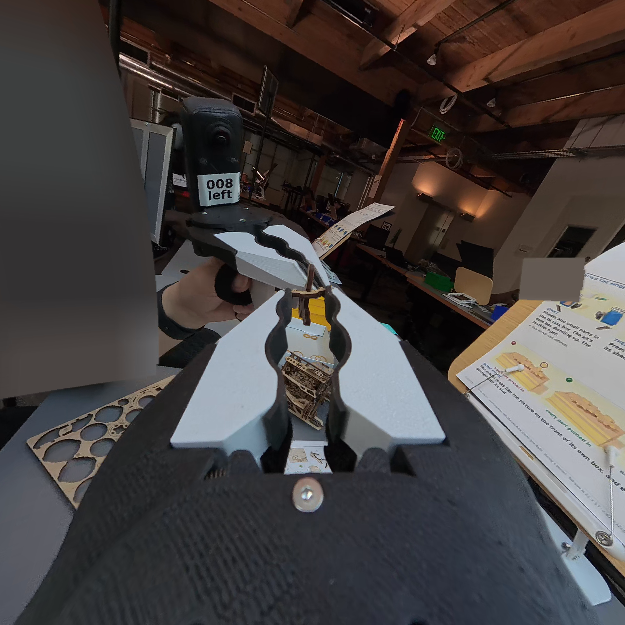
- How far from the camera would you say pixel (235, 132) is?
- About 0.211m
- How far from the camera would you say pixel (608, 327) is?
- About 0.341m
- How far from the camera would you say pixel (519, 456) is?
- About 0.333m
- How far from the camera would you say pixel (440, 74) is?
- About 4.142m
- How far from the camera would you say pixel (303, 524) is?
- About 0.046m
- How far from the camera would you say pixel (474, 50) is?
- About 3.447m
